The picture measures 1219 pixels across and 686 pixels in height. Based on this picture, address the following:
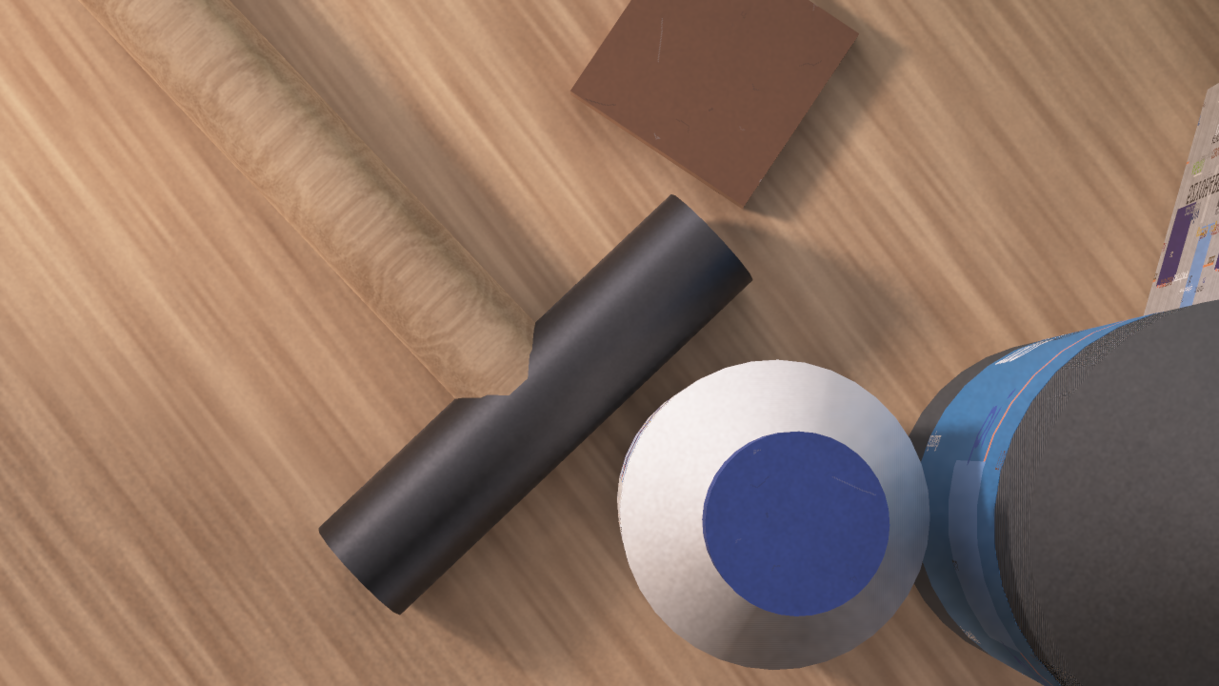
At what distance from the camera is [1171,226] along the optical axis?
580mm

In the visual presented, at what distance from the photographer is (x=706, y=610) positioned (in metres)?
0.444

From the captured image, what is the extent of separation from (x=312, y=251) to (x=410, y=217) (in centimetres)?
3.4

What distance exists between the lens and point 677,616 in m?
0.455

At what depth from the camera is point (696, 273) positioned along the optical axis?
21.97 inches

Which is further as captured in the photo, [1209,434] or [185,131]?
[185,131]

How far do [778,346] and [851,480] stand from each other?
176mm

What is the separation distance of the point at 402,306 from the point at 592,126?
0.213 ft

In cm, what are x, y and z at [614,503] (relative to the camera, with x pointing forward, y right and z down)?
(58.2, 0.1, 3.7)

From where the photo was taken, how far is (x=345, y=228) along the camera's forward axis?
0.559 metres

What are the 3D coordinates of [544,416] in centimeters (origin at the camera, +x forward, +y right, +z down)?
(55.6, -1.4, 1.6)

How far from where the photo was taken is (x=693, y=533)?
434 millimetres

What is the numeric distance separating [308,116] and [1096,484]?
0.788 ft

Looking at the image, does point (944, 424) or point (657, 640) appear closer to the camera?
point (944, 424)

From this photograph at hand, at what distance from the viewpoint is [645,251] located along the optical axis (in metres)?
0.560

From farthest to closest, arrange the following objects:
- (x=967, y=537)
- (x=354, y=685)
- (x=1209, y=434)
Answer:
1. (x=354, y=685)
2. (x=967, y=537)
3. (x=1209, y=434)

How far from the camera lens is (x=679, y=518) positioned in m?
0.439
